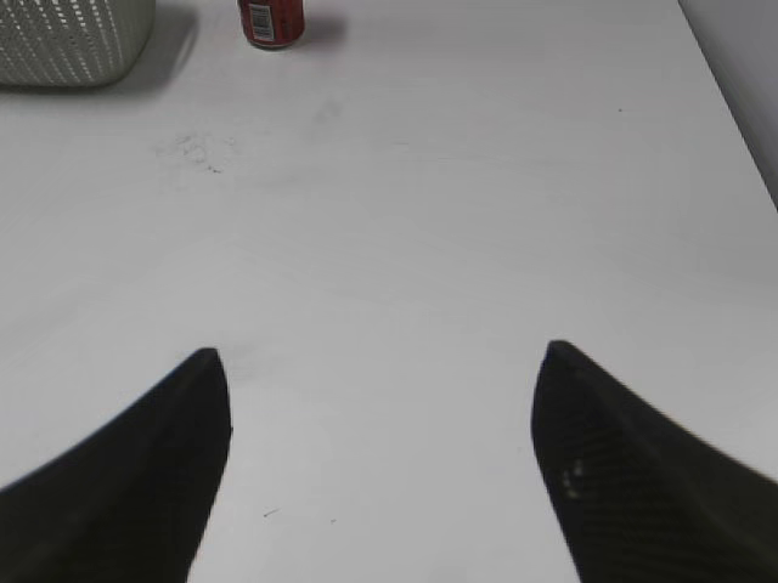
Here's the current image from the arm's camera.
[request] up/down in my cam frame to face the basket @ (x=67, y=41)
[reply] up
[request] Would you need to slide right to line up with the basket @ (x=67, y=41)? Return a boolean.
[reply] false
